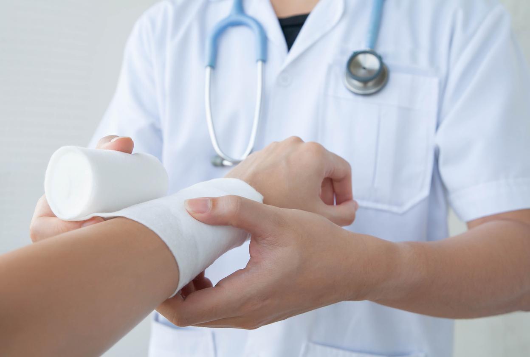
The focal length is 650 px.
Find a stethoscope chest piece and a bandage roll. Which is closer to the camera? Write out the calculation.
Stethoscope chest piece: at (365, 72), depth ≈ 61.6 cm
Bandage roll: at (100, 181), depth ≈ 40.1 cm
Compare the depths: 40.1 < 61.6
Closer to the camera: bandage roll
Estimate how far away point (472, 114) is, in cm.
58.7
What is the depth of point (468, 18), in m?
0.624
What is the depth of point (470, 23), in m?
0.619
